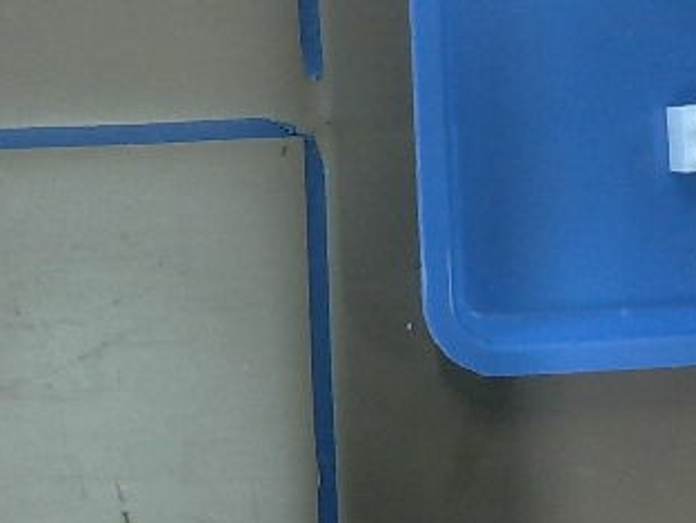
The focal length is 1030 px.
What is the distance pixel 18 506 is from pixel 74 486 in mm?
30

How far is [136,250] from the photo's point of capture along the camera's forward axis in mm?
508

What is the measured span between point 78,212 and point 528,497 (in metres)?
0.27

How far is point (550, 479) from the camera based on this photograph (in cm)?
53.6

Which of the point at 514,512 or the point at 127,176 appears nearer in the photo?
the point at 127,176

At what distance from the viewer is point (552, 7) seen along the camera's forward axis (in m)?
0.51

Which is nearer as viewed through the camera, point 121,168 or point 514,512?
point 121,168

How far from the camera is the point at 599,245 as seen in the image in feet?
1.73

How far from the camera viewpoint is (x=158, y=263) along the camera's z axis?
510 mm

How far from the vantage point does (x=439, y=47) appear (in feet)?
1.58

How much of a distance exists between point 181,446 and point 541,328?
0.624 ft

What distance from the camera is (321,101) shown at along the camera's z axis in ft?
1.66

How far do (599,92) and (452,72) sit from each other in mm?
74

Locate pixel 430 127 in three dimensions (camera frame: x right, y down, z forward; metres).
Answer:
(0.039, -0.063, 0.485)

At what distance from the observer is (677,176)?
1.722 ft

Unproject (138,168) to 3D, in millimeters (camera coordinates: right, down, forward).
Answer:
(-104, -46, 504)

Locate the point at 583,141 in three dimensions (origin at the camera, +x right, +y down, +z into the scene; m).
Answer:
(0.117, -0.060, 0.520)

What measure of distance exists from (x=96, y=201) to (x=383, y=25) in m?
0.17

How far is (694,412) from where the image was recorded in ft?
1.76

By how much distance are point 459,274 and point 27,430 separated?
23.1 centimetres

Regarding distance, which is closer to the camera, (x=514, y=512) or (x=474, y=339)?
(x=474, y=339)
